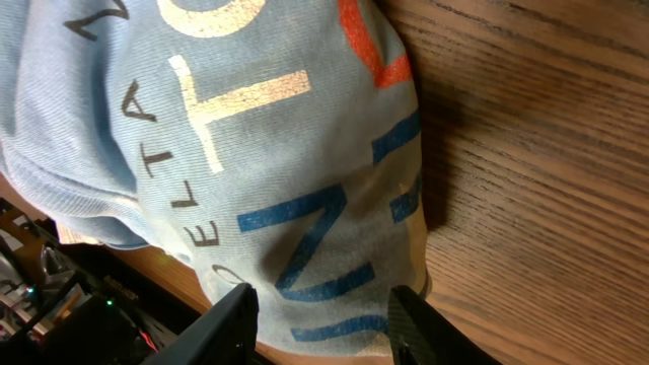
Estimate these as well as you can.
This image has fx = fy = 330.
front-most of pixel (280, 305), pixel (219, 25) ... pixel (219, 25)
